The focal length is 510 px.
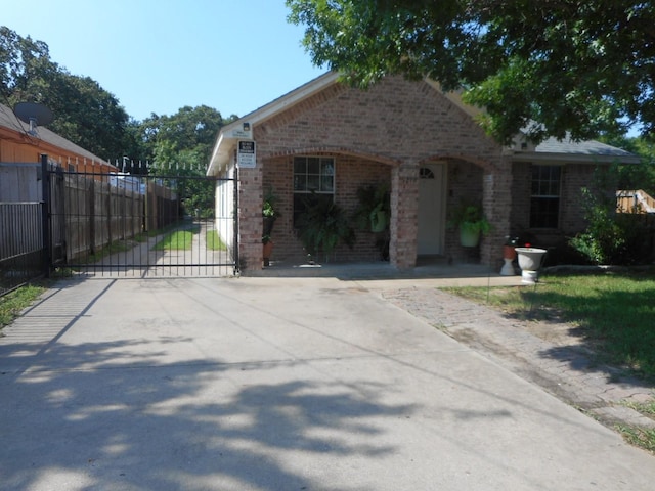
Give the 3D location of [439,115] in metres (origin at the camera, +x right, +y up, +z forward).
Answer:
(2.41, 2.80, 10.97)

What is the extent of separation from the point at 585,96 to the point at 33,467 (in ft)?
23.8

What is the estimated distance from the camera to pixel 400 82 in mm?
10664

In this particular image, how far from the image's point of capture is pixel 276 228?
11.8 m

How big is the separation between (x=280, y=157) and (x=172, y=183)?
23.3 metres

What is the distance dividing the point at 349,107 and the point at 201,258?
566 cm

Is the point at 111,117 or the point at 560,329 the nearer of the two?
the point at 560,329

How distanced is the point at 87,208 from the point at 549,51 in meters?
10.7

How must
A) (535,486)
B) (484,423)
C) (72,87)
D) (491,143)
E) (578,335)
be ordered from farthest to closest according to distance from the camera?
1. (72,87)
2. (491,143)
3. (578,335)
4. (484,423)
5. (535,486)

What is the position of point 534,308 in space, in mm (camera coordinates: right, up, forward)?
(3146, -955, 7750)

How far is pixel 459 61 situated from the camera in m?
7.34

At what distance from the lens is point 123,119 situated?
43.2 meters

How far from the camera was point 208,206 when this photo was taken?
31438 mm

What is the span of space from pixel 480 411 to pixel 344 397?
43.9 inches

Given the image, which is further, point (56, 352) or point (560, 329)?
point (560, 329)

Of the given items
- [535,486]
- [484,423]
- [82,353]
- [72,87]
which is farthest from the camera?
[72,87]

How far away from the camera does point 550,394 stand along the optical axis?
456 cm

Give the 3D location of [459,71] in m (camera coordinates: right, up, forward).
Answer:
(1.91, 2.53, 7.41)

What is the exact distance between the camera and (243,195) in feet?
32.6

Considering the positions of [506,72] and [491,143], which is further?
[491,143]

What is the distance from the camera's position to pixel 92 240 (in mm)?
13070

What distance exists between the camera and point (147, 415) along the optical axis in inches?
152

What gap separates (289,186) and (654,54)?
728 cm
